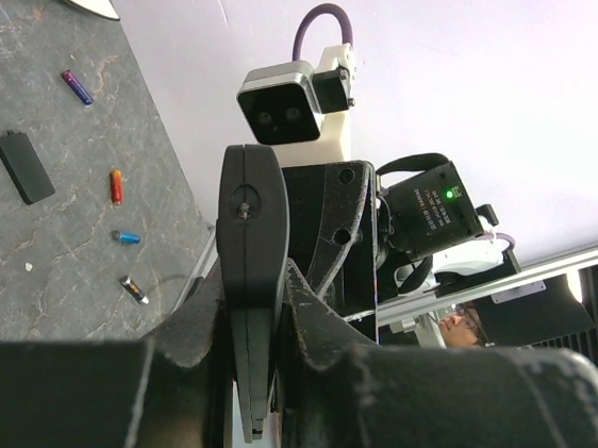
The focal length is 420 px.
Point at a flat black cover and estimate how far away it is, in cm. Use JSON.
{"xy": [25, 166], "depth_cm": 33.7}
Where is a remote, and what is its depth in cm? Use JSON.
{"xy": [252, 208], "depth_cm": 8.0}
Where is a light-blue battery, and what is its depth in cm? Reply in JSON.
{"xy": [127, 236], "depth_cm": 46.0}
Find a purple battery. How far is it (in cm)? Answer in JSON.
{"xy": [78, 87], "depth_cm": 46.3}
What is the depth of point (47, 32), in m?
0.447
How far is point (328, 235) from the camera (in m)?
0.202
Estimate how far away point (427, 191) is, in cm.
27.6
